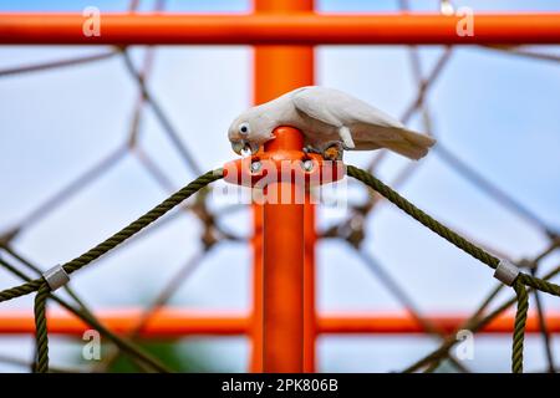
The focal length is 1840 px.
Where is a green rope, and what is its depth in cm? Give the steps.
Pixel: (142, 222)
Opposite edges: (66, 271), (220, 169)
Span in pixels = sqrt((220 - 66)^2 + (271 - 169)^2) = 185 px
Real span ≈ 26.8 cm
Distance = focal length * real span / span in pixels = 1840 * 26.8 / 185 = 266.6 cm
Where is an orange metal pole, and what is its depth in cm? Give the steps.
Pixel: (283, 268)
Opposite edges: (283, 370), (285, 128)
Span in pixels = sqrt((285 - 283)^2 + (370 - 128)^2) = 242 px
Real span ≈ 34.9 cm
Distance = focal length * real span / span in pixels = 1840 * 34.9 / 242 = 265.4 cm
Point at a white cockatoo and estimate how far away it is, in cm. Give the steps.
Pixel: (327, 126)
Opposite edges: (235, 118), (434, 141)
Span in pixels = sqrt((434 - 235)^2 + (141 - 118)^2) = 200 px
Real span ≈ 29.2 cm
Distance = focal length * real span / span in pixels = 1840 * 29.2 / 200 = 268.6 cm
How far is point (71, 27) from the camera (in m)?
2.897
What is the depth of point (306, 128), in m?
2.682
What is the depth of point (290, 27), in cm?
289.6
